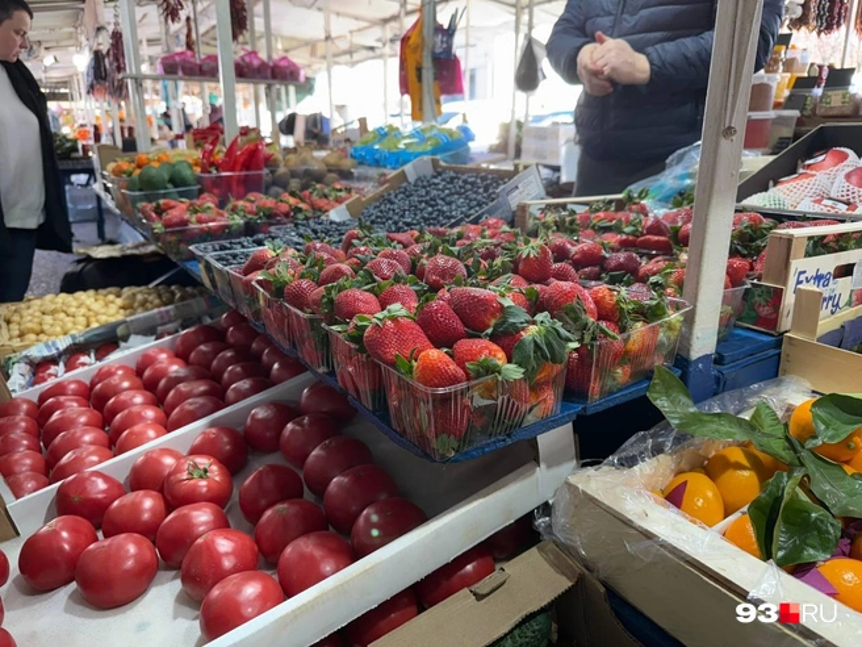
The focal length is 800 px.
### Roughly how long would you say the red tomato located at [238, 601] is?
Tip to tip, the red tomato located at [238, 601] measures about 3.0 in.

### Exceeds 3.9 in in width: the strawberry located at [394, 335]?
no

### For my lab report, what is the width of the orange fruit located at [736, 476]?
The estimated width of the orange fruit located at [736, 476] is 2.3 in.

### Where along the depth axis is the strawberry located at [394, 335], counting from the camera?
Along the camera's viewing axis, the strawberry located at [394, 335] is 28.0 in out.

